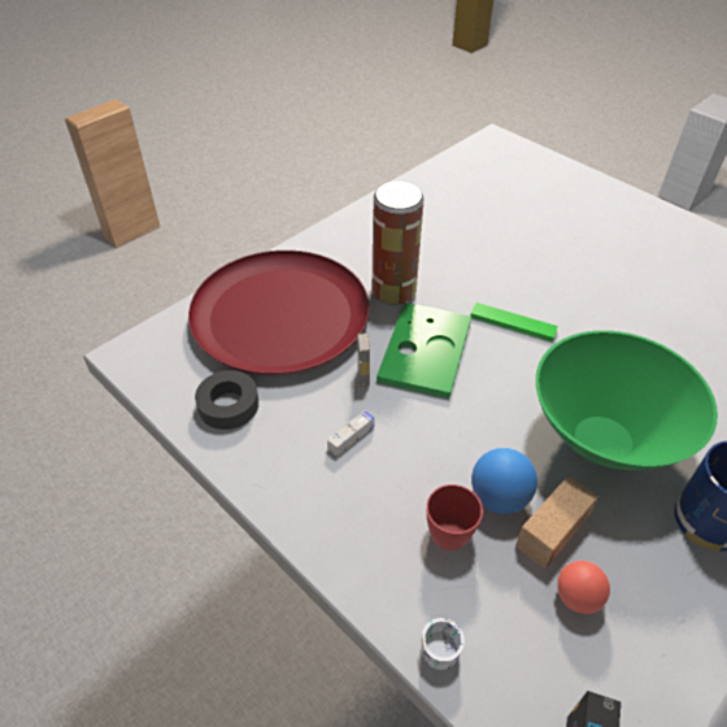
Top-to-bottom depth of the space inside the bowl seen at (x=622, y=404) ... 0.070 metres
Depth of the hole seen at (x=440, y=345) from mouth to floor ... 0.004 metres
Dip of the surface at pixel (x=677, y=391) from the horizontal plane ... 58 degrees
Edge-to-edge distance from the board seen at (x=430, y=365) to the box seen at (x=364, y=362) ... 0.007 metres
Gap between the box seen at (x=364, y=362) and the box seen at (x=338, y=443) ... 0.041 metres
